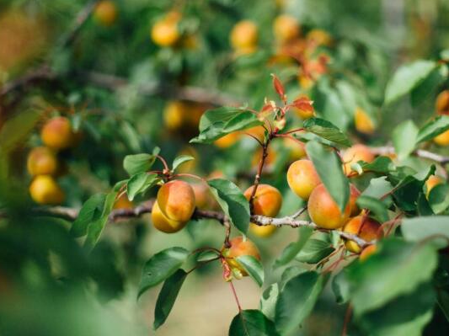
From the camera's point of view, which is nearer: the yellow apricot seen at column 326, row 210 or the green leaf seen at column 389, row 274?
Out of the yellow apricot seen at column 326, row 210 and the green leaf seen at column 389, row 274, closest to the camera is the green leaf.

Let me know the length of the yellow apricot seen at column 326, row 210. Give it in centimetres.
In the real world, the longest dimension of the yellow apricot seen at column 326, row 210 is about 4.3 centimeters.

